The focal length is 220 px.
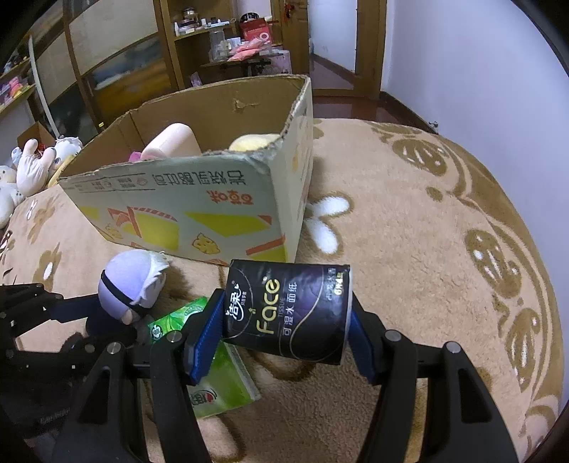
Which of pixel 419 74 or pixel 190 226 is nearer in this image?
pixel 190 226

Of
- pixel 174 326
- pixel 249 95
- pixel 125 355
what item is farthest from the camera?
pixel 249 95

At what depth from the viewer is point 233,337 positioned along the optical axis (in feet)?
0.325

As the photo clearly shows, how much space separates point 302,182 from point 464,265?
0.170 m

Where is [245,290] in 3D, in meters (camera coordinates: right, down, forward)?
(-0.019, 0.027, 0.106)

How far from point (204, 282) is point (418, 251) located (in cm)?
18.8

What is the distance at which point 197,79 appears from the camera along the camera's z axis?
1052 mm

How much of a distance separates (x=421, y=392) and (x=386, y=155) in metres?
0.269

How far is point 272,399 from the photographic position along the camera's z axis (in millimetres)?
115

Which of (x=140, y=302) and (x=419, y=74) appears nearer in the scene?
(x=140, y=302)

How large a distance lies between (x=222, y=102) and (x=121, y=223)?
0.519 ft

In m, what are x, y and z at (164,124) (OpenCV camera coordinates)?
(-0.151, -0.141, 0.222)

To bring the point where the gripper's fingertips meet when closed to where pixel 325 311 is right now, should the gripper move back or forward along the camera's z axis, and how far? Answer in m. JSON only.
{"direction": "back", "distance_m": 0.039}

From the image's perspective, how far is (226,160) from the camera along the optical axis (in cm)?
8.8

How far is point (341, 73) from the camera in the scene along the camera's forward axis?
1556mm

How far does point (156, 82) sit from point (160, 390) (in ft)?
4.924

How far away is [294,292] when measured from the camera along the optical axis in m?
0.098

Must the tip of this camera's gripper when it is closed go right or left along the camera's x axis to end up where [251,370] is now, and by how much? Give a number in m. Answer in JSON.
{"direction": "left", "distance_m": 0.023}

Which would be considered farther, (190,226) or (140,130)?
(140,130)

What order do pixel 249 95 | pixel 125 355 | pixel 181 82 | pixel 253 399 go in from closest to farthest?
pixel 125 355 < pixel 253 399 < pixel 249 95 < pixel 181 82

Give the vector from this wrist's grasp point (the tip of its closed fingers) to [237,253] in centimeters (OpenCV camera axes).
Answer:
(-3.5, -2.4, 2.7)

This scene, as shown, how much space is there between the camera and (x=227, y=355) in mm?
112

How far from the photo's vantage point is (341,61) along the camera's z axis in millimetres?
1500

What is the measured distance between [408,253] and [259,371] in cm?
15.1

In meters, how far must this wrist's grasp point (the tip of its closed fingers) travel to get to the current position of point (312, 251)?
0.062

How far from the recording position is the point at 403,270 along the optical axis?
0.525 ft

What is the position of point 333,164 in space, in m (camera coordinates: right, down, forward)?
(0.059, -0.085, 0.246)
